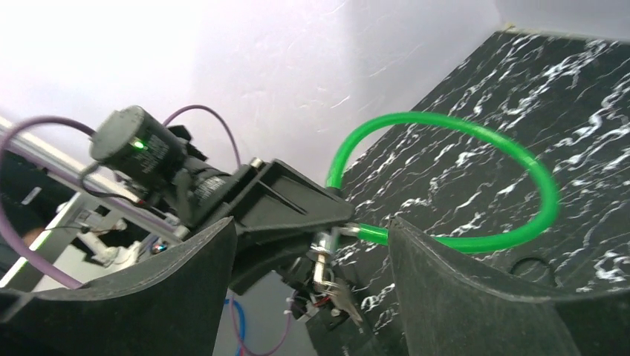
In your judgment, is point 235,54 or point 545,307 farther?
point 235,54

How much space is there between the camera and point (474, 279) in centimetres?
7.6

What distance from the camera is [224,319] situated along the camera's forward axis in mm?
848

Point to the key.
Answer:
(321,263)

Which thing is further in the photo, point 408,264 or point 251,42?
point 251,42

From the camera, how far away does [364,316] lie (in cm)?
59.8

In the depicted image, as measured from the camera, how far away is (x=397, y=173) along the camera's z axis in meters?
0.774

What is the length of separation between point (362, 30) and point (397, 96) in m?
0.208

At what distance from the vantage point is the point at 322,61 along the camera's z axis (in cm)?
79.1

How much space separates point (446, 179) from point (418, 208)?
3.26 inches

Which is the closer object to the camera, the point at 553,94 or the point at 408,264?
the point at 408,264

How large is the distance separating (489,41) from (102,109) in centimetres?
96.3

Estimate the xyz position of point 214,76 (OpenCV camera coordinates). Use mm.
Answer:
(-233, -241, 739)

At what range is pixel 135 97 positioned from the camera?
0.714 metres

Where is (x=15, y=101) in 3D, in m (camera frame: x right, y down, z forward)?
(-0.615, -0.163, 0.654)

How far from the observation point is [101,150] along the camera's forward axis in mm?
245

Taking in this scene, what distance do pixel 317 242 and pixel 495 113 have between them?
0.630 meters

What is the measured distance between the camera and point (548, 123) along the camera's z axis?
1.956 ft
